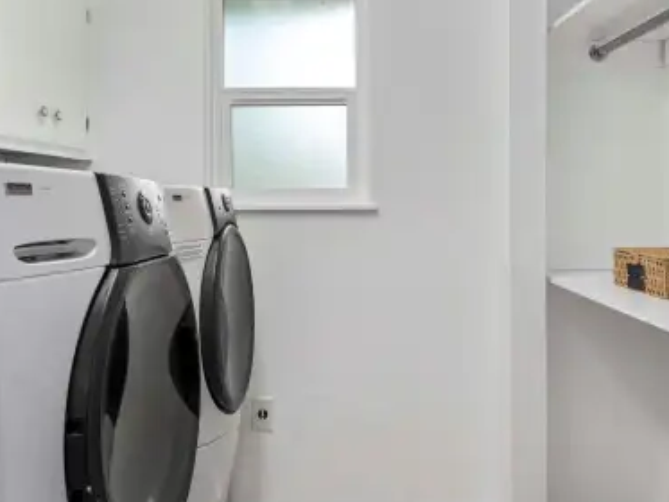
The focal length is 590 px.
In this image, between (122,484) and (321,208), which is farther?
(321,208)

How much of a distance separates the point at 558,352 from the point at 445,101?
3.46ft

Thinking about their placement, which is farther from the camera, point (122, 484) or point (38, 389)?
point (122, 484)

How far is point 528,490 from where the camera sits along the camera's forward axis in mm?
2174

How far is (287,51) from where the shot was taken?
2.38 metres

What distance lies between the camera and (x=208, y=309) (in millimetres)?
1523

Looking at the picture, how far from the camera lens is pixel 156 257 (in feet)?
3.52

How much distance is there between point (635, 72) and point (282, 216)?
1453 mm

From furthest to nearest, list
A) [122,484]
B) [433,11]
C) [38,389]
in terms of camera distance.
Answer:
[433,11]
[122,484]
[38,389]

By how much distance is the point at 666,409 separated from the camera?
2321 mm

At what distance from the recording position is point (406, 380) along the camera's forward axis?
2352 mm

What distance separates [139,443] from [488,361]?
1.63 metres

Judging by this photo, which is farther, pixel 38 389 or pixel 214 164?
pixel 214 164

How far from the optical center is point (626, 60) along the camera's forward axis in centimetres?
224

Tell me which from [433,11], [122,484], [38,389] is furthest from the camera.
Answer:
[433,11]

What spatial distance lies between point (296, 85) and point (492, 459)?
1.67 m

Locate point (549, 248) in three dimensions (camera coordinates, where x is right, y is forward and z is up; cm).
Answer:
(82, 230, 1)

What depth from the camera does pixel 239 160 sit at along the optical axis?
240 cm

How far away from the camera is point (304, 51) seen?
7.83 ft

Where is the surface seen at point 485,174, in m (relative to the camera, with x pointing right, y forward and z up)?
(0.58, 2.29, 0.30)

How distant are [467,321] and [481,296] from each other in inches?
4.4

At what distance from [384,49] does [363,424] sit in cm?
147

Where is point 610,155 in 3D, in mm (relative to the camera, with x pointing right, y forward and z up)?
(1049, 2273, 370)
